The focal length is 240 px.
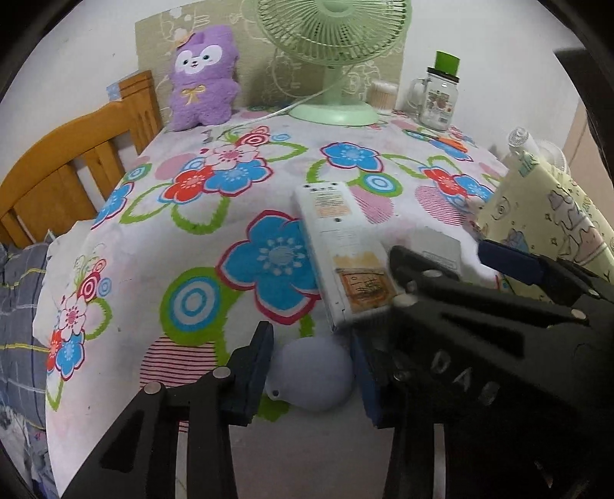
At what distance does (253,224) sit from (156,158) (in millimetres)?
240

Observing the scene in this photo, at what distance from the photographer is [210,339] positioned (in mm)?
122

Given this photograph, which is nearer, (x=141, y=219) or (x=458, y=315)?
(x=458, y=315)

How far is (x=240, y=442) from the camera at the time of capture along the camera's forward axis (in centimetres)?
9.0

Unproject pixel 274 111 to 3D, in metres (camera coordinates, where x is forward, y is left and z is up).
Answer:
(0.379, 0.068, 0.302)

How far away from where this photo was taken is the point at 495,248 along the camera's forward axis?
0.12m

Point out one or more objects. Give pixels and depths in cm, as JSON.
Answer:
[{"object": "white remote control", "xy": [342, 251], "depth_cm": 13.8}, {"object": "floral tablecloth", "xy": [161, 246], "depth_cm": 16.3}]

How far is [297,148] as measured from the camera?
26.8 cm

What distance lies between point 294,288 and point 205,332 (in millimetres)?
61

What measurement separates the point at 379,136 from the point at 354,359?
34.0 centimetres

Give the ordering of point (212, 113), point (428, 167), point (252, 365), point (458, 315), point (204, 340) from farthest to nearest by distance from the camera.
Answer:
point (212, 113) > point (428, 167) > point (204, 340) > point (252, 365) > point (458, 315)

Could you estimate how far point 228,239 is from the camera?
169 millimetres

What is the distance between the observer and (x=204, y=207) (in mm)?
193

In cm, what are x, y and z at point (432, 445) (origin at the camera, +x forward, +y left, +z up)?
(4.3, -3.3, -4.8)

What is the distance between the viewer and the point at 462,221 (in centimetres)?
19.9

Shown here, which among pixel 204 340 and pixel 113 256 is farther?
pixel 113 256

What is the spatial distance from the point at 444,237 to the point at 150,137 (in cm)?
55.1

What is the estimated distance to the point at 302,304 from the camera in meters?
0.14
